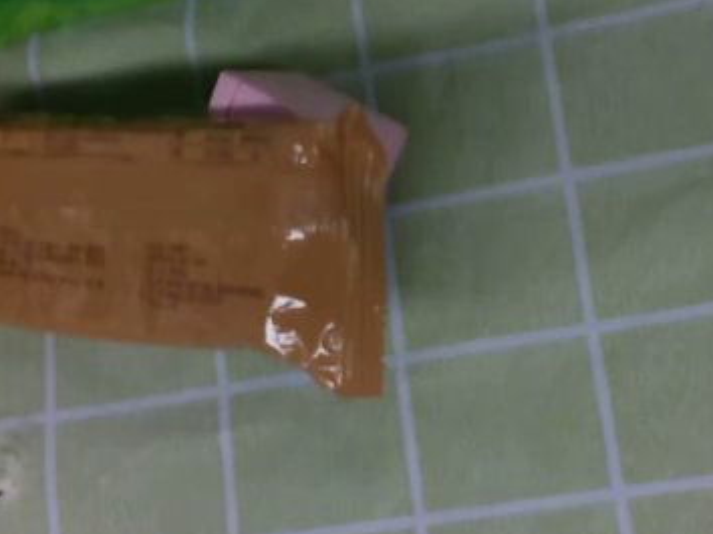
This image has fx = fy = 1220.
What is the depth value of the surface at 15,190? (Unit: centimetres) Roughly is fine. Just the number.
31
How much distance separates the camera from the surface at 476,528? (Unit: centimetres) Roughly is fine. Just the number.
29
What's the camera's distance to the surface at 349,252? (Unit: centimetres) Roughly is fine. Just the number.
26
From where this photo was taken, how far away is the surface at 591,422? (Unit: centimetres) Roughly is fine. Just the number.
29
